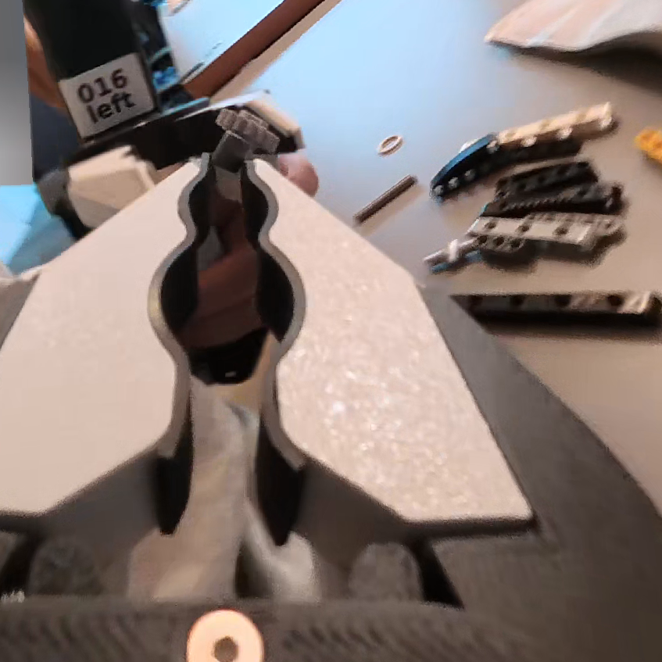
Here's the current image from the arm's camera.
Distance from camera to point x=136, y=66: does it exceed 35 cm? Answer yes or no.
no
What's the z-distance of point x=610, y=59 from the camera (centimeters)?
about 30.9 cm
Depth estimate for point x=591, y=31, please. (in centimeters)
about 30.8 cm
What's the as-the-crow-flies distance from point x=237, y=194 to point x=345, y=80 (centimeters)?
about 40.8 cm
